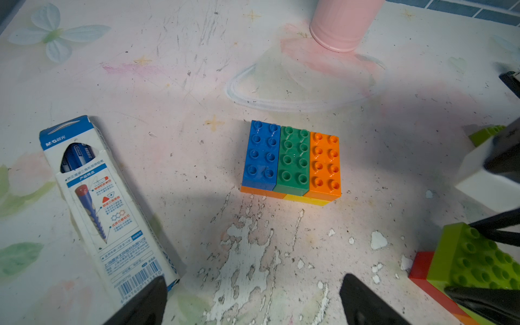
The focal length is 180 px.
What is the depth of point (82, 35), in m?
0.263
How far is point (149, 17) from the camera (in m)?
0.290
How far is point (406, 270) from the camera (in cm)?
19.4
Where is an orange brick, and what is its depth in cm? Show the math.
Location: (246, 190)
Edge pixels: (240, 188), (285, 196)
Apparent size = sqrt((285 - 240)^2 + (196 - 188)^2) = 46 px
Real size: about 4.9 cm
Distance from the camera = focal length * real size / apparent size = 180 * 4.9 / 46 = 19.2 cm
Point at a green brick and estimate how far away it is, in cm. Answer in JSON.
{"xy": [295, 139], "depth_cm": 19.2}
